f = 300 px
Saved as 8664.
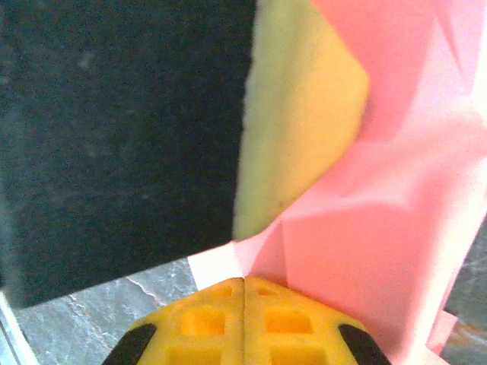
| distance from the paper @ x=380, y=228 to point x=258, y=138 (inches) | 2 |
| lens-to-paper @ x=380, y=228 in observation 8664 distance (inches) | 3 |
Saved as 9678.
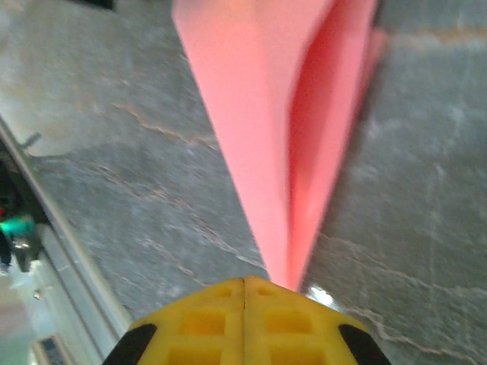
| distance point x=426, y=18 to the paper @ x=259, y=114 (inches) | 2 |
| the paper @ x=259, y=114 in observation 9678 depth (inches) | 4 |
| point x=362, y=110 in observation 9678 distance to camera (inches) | 4 |
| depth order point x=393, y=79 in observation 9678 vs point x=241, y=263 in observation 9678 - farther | point x=241, y=263 in observation 9678 |
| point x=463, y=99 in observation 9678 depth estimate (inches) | 3 |
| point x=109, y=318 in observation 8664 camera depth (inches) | 6 |
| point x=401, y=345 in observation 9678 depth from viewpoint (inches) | 3 |
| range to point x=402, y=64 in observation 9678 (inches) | 3 |
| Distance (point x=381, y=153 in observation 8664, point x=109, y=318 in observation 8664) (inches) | 6 |
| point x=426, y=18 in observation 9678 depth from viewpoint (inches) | 3 |
